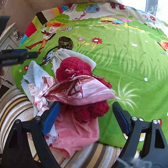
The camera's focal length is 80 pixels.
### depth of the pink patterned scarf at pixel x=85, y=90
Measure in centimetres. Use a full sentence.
Measured from the camera, the pink patterned scarf at pixel x=85, y=90 is 11.4cm away.

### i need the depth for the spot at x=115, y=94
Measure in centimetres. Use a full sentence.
In this image, the depth of the spot at x=115, y=94 is roughly 16.1cm.

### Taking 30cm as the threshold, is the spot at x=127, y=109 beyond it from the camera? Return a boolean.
False

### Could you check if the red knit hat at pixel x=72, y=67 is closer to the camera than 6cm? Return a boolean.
False

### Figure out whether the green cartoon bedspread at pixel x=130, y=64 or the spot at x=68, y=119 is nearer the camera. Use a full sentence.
Of the spot at x=68, y=119 and the green cartoon bedspread at pixel x=130, y=64, the camera is closer to the spot at x=68, y=119.

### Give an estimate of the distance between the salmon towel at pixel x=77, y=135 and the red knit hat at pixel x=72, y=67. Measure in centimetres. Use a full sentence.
The straight-line distance between the salmon towel at pixel x=77, y=135 and the red knit hat at pixel x=72, y=67 is 12.6cm.

